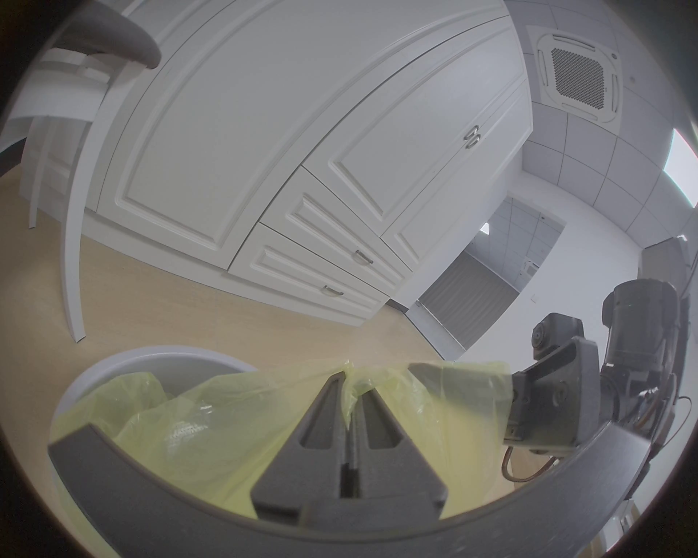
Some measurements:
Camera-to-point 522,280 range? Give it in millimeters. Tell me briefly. Approximately 4334 mm.
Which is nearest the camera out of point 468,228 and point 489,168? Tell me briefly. Point 489,168 is nearer the lens.
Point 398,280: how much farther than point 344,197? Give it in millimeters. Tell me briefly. Point 398,280 sits 437 mm further back.
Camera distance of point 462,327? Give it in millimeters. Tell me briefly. The depth is 5493 mm.
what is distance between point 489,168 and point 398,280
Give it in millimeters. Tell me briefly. Close to 788 mm.
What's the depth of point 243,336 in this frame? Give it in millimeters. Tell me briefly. Looks like 466 mm.
